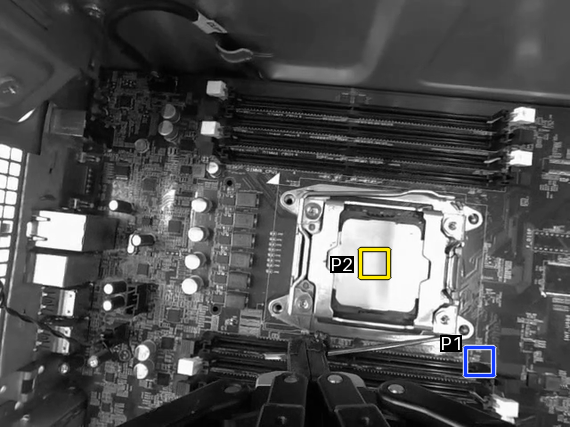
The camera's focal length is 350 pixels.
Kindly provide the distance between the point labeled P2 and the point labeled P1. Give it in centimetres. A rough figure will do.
Around 7 cm.
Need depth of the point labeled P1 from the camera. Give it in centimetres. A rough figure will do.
18 cm.
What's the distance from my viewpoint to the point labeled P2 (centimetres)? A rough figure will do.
17 cm from the camera.
